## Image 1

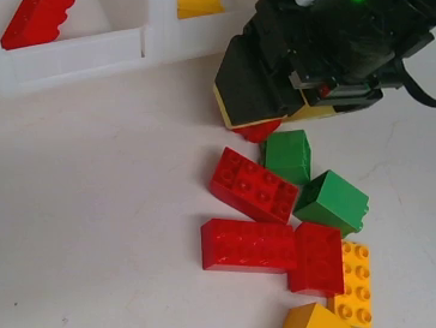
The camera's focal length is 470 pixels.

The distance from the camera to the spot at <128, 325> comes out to 0.283 meters.
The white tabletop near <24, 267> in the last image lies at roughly 0.270 meters from the camera.
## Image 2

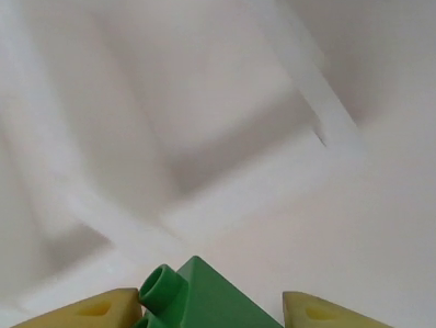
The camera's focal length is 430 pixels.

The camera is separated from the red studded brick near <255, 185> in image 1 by 0.341 meters.
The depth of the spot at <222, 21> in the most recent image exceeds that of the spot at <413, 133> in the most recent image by 0.038 meters.
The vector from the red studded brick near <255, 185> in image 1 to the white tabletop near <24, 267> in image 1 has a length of 0.166 meters.
